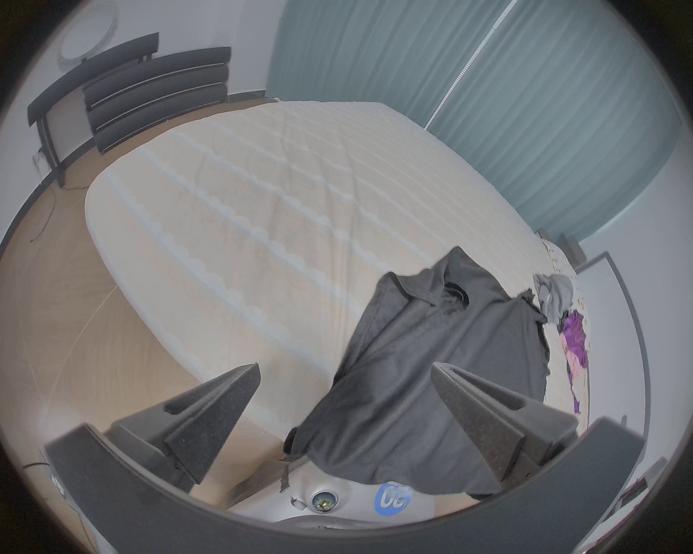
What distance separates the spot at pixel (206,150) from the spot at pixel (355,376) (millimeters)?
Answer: 410 mm.
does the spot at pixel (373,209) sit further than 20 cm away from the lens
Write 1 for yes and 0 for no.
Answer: 1
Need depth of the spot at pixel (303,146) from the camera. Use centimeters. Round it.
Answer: 33 cm.
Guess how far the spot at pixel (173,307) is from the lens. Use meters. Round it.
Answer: 0.14 m.
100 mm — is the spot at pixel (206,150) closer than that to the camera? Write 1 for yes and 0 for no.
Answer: 0
